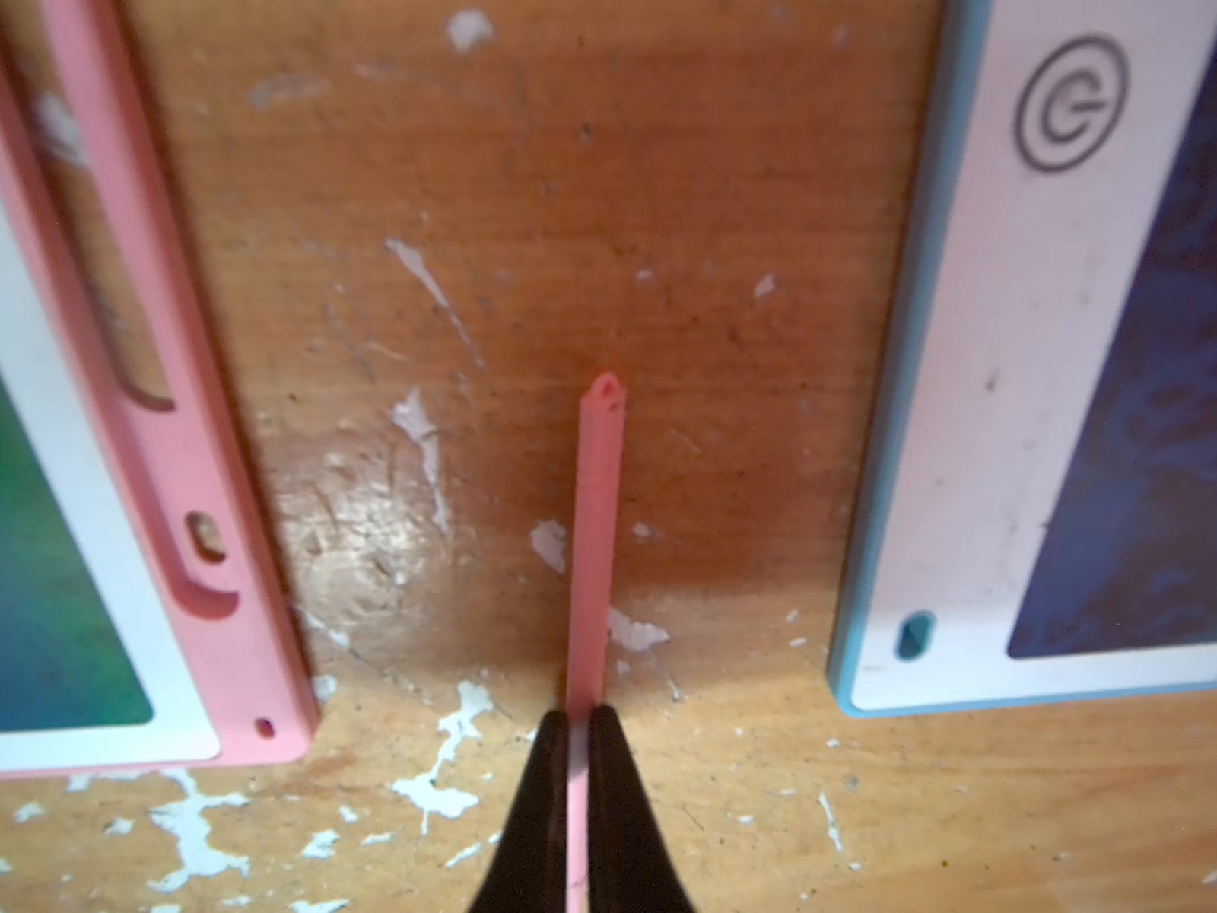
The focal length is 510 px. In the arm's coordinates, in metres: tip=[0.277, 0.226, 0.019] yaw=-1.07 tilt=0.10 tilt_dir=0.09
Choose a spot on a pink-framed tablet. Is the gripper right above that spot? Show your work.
Pink-framed tablet: pixel (76, 641)
Going straight down, the gripper lands at: (585, 715)
Error right in the image ≈ -0.085 m
Error up in the image ≈ 0.024 m
Image right, in the arm's axes = (cos(yaw), sin(yaw)) = (cos(-1.07), sin(-1.07)) = (0.480, -0.877)
Image up, in the arm's axes = (-sin(yaw), cos(yaw)) = (0.877, 0.480)
Move = error right · image right + error up · image up = -0.085 · (0.480, -0.877) + 0.024 · (0.877, 0.480) = (-0.020, 0.086) m
Goal = tip + move = (0.277, 0.226) + (-0.020, 0.086) = (0.257, 0.312) m
Distance to move = √((-0.020)² + 0.086²) = 0.088 m
Lined up (within 0.02 m)? 0.088 ≥ 0.02, so no
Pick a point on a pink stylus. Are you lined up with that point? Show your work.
Pink stylus: pixel (604, 404)
Going straight down, the gripper lands at: (585, 715)
Error right in the image ≈ 0.001 m
Error up in the image ≈ 0.061 m
Image right, in the arm's axes = (cos(yaw), sin(yaw)) = (cos(-1.07), sin(-1.07)) = (0.480, -0.877)
Image up, in the arm's axes = (-sin(yaw), cos(yaw)) = (0.877, 0.480)
Move = error right · image right + error up · image up = 0.001 · (0.480, -0.877) + 0.061 · (0.877, 0.480) = (0.054, 0.028) m
Goal = tip + move = (0.277, 0.226) + (0.054, 0.028) = (0.331, 0.254) m
Distance to move = √(0.054² + 0.028²) = 0.061 m
Lined up (within 0.02 m)? 0.061 ≥ 0.02, so no
